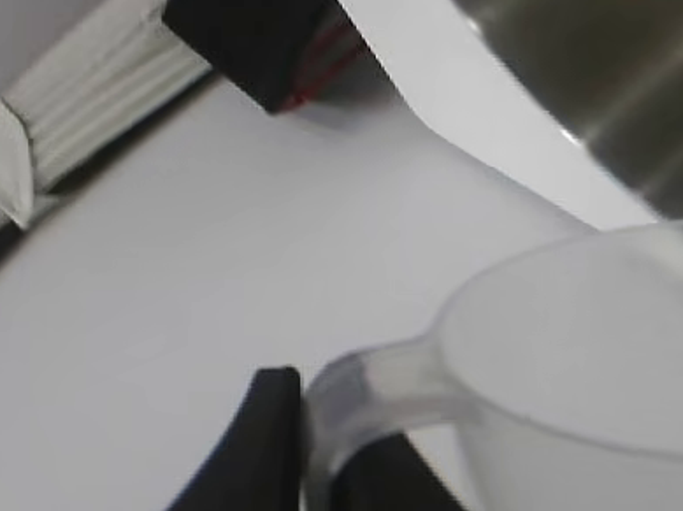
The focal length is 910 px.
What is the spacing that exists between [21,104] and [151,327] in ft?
1.54

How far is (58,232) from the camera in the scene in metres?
0.90

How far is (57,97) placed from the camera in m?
1.05

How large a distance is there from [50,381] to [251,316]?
0.19 metres

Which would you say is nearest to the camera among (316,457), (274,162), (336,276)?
(316,457)

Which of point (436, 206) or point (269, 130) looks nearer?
point (436, 206)

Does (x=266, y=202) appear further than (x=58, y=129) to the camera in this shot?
No

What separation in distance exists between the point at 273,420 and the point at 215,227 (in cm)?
69.7

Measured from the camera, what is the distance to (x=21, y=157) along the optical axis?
99.7cm

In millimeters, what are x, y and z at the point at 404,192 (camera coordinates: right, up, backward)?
(51, 51, -727)

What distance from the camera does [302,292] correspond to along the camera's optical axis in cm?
69.0

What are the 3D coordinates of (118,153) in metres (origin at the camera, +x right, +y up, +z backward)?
(-0.236, 0.108, -0.950)

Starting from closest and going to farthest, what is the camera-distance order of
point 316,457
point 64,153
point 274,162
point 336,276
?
point 316,457
point 336,276
point 274,162
point 64,153

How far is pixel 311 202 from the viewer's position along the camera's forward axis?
0.76 m

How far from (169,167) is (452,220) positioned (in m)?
0.33

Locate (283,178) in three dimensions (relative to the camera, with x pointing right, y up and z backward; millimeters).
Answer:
(-51, 69, -801)

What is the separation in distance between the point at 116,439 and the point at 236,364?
0.10 meters

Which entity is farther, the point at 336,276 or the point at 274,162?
the point at 274,162

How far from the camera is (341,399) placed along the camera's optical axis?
11.0 centimetres

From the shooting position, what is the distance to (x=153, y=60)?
1.03 meters

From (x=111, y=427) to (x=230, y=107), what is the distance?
1.231 ft

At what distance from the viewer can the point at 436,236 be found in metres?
0.68

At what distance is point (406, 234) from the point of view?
2.271ft
